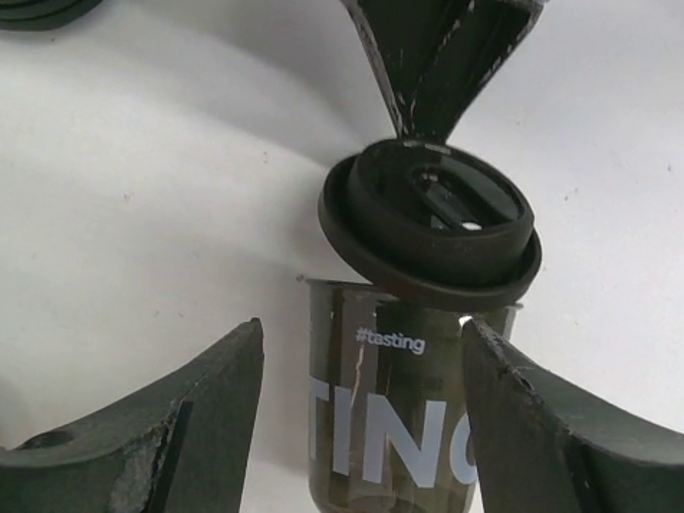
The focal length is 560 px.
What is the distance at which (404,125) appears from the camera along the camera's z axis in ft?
0.744

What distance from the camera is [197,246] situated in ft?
0.867

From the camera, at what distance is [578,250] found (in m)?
0.288

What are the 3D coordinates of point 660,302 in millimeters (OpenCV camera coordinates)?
(170, 25, 291)

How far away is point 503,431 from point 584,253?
8.27 inches

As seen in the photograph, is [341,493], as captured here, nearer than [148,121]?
Yes

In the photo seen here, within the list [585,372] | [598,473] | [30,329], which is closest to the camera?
[598,473]

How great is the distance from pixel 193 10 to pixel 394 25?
0.123m

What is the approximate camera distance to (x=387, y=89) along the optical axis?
0.712 ft

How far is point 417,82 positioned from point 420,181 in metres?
0.043

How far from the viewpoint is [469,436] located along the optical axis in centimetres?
19.7

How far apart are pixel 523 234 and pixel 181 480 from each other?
0.462 feet

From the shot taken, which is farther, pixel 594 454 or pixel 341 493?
pixel 341 493

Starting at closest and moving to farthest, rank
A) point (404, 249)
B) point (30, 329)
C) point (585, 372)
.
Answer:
point (404, 249), point (30, 329), point (585, 372)

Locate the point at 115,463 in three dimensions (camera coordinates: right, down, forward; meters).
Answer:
(-0.026, 0.024, 0.065)

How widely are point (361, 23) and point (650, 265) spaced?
8.01 inches

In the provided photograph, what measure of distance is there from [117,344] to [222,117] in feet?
0.380

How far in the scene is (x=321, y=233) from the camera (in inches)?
10.71

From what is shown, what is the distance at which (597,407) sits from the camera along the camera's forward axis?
0.087 metres

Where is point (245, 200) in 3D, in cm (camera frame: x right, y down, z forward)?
(-4.6, -2.6, 26.9)

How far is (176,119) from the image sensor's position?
26.9cm

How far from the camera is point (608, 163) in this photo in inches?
11.60

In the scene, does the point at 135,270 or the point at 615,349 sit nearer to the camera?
the point at 135,270
